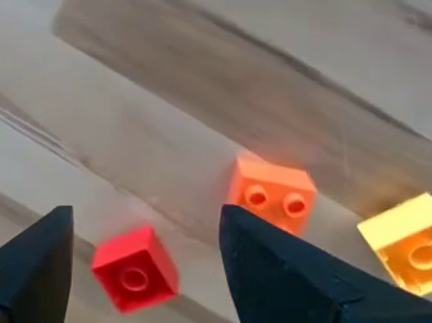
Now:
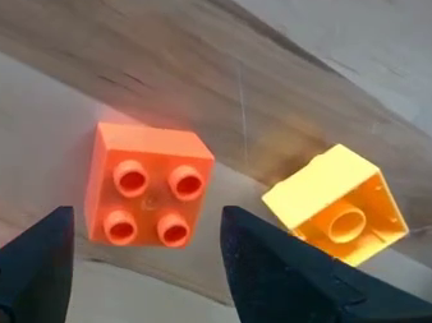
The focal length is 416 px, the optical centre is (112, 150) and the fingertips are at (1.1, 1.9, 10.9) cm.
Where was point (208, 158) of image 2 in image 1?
[312, 190]
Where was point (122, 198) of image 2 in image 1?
[249, 209]
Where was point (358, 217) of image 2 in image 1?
out of view
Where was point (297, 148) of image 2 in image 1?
[391, 192]
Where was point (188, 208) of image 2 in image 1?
[294, 223]
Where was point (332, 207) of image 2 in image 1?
[412, 239]
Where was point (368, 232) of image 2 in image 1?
out of view
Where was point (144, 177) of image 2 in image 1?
[265, 197]
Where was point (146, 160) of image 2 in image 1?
[267, 186]
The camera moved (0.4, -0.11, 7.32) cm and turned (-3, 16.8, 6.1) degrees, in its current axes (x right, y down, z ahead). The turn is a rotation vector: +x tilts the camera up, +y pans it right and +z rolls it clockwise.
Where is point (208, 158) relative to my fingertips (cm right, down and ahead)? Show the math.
In image 1: (312, 190)
Lens distortion: small
With the camera's turn undone = (312, 190) rotated by (3, -16.8, -6.1) degrees = (178, 152)
Shift in x = 178 − 208 = -30 px
Pixels from centre = 178 − 112 = 66 px
Depth = (focal length × move right − pixels from centre × move ahead) / shift = (416 × 0.4 − 66 × 7.32) / (-30) = (166.4 − 483.12) / (-30) = -316.72 / (-30) = 10.6 cm
Right of the camera = (x − centre x) × depth / focal length = (208 − 112) × 10.6 / 416 = 2.4 cm
Down from the camera = (y − centre y) × depth / focal length = (158 − 150) × 10.6 / 416 = 0.2 cm
From the fingertips = (right, down, depth) − fingertips = (2.4, 0.2, 10.6) − (1.1, 1.9, 10.9) = (1.3, -1.7, -0.3) cm
Is that point where the fingertips would close? maybe
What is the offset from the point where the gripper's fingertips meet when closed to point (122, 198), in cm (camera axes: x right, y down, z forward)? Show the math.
In image 1: (249, 209)
Lens distortion: small
With the camera's turn undone = (249, 209) rotated by (3, -16.8, -6.1) degrees = (126, 177)
Shift in y = 177 − 198 = -21 px
Pixels from centre = 177 − 150 = 27 px
Depth = (focal length × move down − pixels from centre × move ahead) / shift = (416 × (-0.11) − 27 × 7.32) / (-21) = (-45.76 − 197.64) / (-21) = -243.4 / (-21) = 11.6 cm
Right of the camera = (x − centre x) × depth / focal length = (122 − 112) × 11.6 / 416 = 0.3 cm
Down from the camera = (y − centre y) × depth / focal length = (198 − 150) × 11.6 / 416 = 1.3 cm
From the fingertips = (right, down, depth) − fingertips = (0.3, 1.3, 11.6) − (1.1, 1.9, 10.9) = (-0.8, -0.6, 0.7) cm
Is that point where the fingertips would close? maybe
